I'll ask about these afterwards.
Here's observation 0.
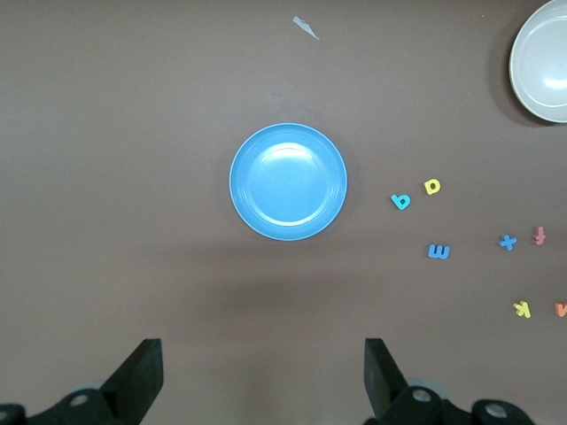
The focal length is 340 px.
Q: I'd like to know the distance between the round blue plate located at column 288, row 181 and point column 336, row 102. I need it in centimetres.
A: Approx. 15.5 centimetres.
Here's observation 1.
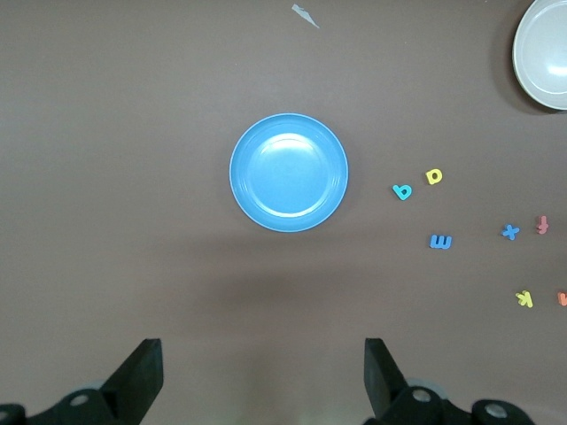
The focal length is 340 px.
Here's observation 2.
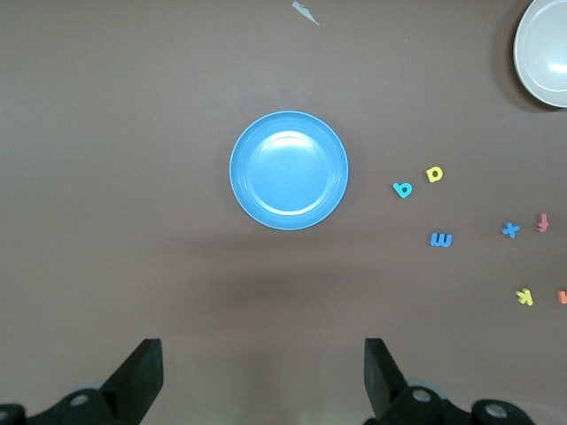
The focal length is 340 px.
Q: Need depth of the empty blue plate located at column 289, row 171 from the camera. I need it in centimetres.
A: Approx. 58.9 centimetres.
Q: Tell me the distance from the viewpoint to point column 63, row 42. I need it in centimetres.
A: Approx. 55.6 centimetres.
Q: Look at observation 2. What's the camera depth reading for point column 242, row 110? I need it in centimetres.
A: Approx. 57.7 centimetres.
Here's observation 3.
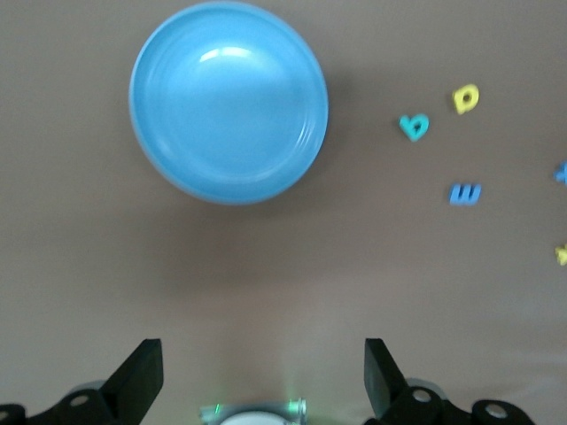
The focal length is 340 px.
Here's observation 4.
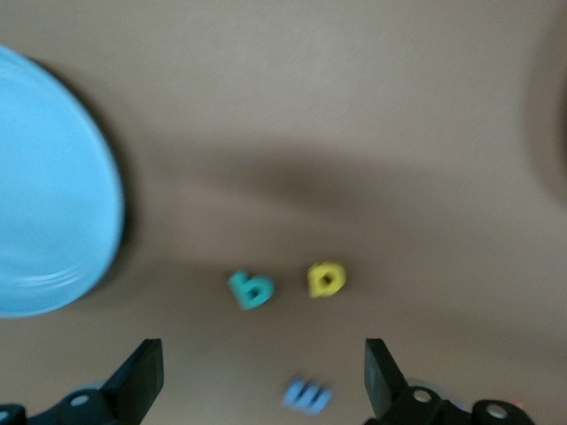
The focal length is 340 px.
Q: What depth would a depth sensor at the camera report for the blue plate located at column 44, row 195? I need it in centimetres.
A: Approx. 25.5 centimetres.
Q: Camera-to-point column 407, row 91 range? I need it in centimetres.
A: Approx. 23.6 centimetres.
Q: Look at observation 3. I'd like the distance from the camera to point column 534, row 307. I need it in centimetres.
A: Approx. 53.0 centimetres.
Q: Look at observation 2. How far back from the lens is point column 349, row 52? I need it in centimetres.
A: Approx. 56.3 centimetres.
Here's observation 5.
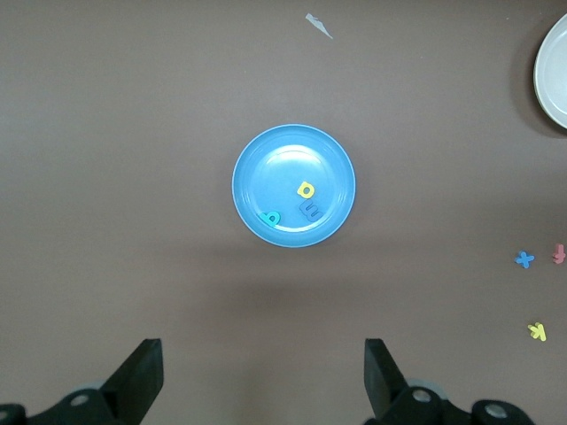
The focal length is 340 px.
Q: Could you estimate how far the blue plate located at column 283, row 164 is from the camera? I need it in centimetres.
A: Approx. 56.2 centimetres.
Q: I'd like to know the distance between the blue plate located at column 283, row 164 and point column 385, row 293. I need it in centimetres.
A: Approx. 28.3 centimetres.
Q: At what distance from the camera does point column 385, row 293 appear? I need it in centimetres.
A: Approx. 59.4 centimetres.
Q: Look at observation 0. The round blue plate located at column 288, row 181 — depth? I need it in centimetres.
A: Approx. 59.4 centimetres.
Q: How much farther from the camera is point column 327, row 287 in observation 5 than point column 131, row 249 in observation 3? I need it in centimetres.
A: 15.2 centimetres.
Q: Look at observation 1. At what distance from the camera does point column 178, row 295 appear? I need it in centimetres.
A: Approx. 62.9 centimetres.
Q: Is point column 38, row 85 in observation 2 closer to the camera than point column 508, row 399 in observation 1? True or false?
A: True.
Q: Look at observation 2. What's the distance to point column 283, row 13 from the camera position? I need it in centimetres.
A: Approx. 55.2 centimetres.
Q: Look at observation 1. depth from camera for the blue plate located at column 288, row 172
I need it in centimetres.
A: Approx. 58.9 centimetres.
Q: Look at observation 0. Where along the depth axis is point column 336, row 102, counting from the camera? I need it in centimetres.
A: Approx. 58.3 centimetres.
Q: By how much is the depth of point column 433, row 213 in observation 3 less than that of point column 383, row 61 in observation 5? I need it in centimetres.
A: 10.3 centimetres.
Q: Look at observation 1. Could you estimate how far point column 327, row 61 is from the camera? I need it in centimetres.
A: Approx. 56.6 centimetres.
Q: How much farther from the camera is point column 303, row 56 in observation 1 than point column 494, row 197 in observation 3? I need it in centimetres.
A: 13.1 centimetres.
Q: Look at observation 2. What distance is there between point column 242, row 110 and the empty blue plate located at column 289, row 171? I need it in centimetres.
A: Approx. 12.8 centimetres.
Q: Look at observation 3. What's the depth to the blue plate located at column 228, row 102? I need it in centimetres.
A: Approx. 35.9 centimetres.
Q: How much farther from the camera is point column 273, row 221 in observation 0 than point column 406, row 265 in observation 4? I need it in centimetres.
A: 32.5 centimetres.
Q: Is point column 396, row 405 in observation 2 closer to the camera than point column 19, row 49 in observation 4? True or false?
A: True.
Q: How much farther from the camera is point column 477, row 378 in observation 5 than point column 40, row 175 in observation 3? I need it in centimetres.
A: 22.1 centimetres.
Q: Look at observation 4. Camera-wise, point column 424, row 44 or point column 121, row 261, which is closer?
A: Point column 424, row 44.
